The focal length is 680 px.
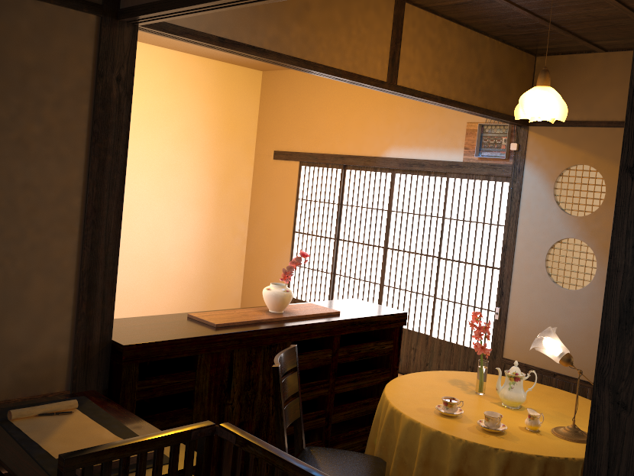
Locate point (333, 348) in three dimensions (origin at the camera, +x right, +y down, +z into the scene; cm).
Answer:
(10, 68, 421)

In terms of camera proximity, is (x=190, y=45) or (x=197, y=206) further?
(x=197, y=206)

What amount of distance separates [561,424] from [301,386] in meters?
1.44

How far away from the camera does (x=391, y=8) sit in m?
4.33

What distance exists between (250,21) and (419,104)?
333cm

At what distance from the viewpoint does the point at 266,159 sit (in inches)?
320

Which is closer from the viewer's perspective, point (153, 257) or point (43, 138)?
point (43, 138)

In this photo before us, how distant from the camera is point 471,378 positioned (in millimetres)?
4216

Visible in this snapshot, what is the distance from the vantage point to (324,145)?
24.4 feet

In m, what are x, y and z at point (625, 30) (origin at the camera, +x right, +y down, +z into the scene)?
(2.13, -1.43, 4.69)

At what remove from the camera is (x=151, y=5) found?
279 centimetres

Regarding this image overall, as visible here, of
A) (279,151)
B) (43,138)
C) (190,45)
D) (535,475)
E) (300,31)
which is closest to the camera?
(43,138)

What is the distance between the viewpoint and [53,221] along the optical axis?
2919 mm

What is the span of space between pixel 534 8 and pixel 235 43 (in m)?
2.07

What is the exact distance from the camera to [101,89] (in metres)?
2.98

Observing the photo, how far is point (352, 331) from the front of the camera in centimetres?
429

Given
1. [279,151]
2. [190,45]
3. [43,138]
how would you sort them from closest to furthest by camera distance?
[43,138] → [190,45] → [279,151]

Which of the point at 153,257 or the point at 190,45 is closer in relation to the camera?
the point at 190,45

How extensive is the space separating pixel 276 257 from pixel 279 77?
213 cm

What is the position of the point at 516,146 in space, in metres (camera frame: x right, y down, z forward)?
(1.71, -0.79, 5.82)

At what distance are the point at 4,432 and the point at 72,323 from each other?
64cm

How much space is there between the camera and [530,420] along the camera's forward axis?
11.1 ft

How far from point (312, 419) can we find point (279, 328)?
0.70 metres
